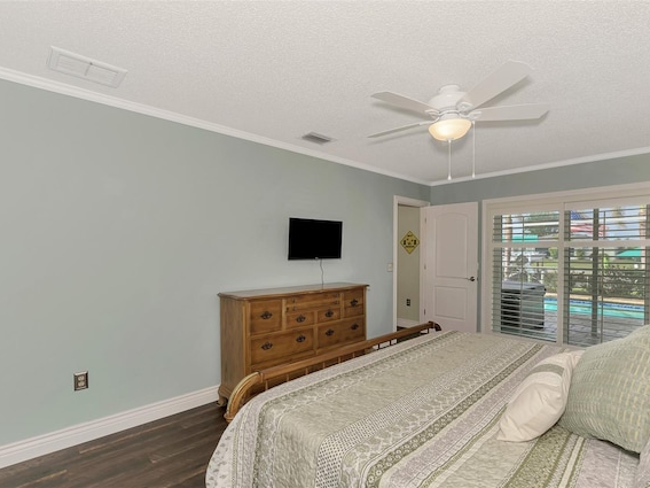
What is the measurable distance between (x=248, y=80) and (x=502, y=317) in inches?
170

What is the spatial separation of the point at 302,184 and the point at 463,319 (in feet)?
9.96

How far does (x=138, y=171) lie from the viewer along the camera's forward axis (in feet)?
8.88

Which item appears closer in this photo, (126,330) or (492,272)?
(126,330)

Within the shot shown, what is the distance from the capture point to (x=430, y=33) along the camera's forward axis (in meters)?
1.75

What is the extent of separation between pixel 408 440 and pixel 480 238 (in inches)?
162

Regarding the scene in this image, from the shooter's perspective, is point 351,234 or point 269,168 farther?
point 351,234

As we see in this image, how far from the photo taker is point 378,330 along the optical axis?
4.65 meters

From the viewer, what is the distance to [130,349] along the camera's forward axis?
8.75 feet

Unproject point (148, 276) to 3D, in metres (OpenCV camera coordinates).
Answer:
(-1.39, 0.25, 2.76)

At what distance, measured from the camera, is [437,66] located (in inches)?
80.4

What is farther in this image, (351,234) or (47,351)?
(351,234)

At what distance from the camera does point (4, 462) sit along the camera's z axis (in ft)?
7.09

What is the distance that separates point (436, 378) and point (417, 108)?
154cm

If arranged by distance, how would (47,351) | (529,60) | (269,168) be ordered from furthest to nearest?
(269,168) → (47,351) → (529,60)

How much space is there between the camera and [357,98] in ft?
8.25

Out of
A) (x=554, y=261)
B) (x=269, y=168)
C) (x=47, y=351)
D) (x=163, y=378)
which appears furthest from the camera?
(x=554, y=261)

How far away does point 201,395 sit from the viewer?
303cm

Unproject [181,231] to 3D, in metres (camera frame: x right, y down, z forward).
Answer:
(-1.20, -0.11, 2.93)

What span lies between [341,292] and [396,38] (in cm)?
243

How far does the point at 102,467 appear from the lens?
7.10 feet

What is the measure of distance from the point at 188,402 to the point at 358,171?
3124mm

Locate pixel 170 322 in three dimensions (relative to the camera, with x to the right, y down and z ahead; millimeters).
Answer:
(-1266, 638, 2871)
